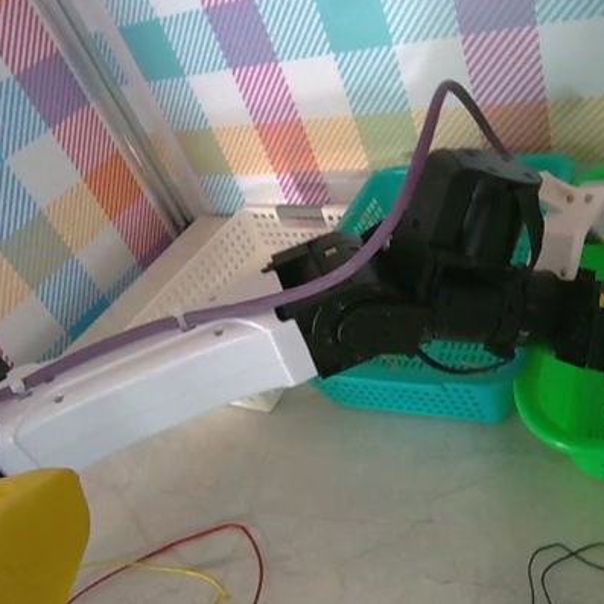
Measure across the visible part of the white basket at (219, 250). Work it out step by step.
Physical span ≈ 37.2 cm
Edge pixels: (81, 346), (290, 207)
Span in pixels = √((290 - 81)² + (346 - 207)²) = 251 px
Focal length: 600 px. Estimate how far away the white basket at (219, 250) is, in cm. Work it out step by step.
Depth = focal length · physical span / span in pixels = 600 · 37.2 / 251 = 88.9 cm
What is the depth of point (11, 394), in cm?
33.8
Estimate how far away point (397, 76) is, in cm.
75.2
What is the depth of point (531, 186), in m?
0.347
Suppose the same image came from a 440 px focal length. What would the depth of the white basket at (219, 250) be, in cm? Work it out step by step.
Depth = focal length · physical span / span in pixels = 440 · 37.2 / 251 = 65.2 cm
